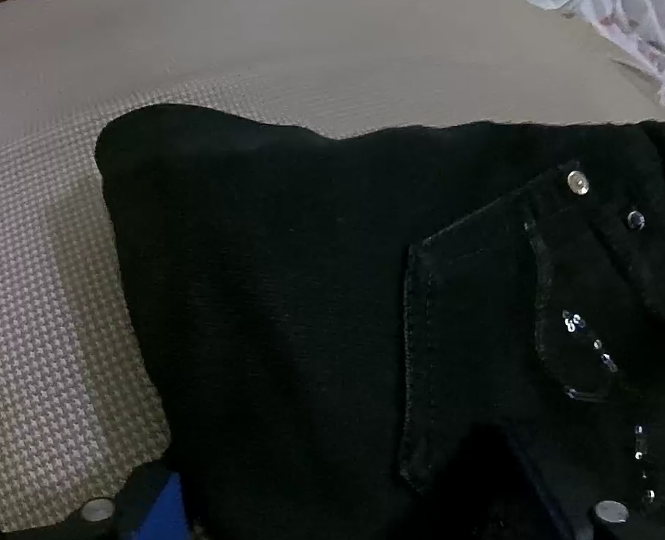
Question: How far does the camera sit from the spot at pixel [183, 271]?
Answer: about 10.1 centimeters

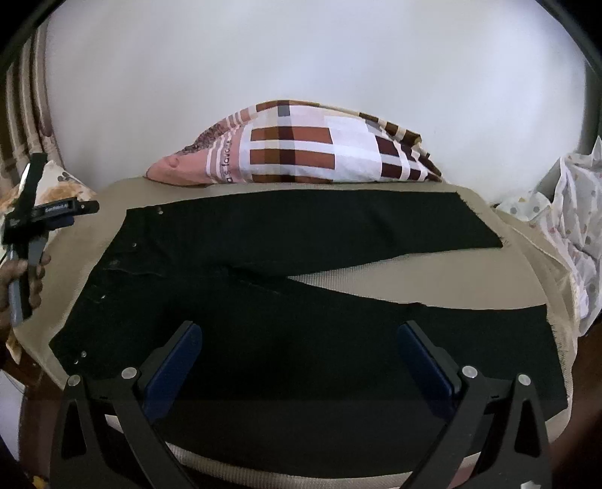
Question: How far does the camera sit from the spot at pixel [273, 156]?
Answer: about 40.4 centimeters

